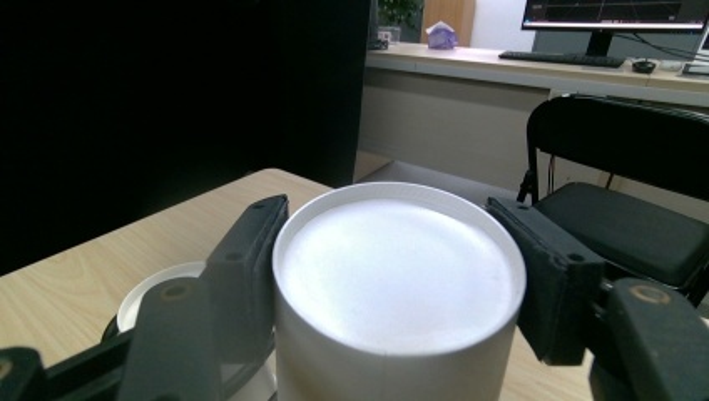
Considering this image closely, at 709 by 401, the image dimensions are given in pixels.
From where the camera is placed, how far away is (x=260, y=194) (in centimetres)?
58.7

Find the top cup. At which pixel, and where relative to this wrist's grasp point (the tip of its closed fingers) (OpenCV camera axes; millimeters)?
[400,283], offset (1, 11, -34)

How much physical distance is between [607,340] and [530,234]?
26 mm

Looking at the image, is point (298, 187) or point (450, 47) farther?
point (450, 47)

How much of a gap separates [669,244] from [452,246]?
1066 mm

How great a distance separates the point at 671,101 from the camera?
1.096 m

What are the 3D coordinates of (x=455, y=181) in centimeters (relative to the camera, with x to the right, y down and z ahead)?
(46.6, -8.6, 166.3)

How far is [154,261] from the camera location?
430mm

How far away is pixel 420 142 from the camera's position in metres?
1.702

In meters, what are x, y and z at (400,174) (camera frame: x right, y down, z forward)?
(0.240, -0.131, 1.875)

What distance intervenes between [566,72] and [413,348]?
1.476 metres

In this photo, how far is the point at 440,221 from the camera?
94 millimetres

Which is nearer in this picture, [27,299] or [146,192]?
[27,299]

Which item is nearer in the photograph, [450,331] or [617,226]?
[450,331]

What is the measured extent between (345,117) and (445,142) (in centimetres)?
48.9

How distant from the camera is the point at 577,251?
0.239ft

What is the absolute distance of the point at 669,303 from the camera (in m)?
0.062

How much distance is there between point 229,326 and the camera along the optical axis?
7.1 cm
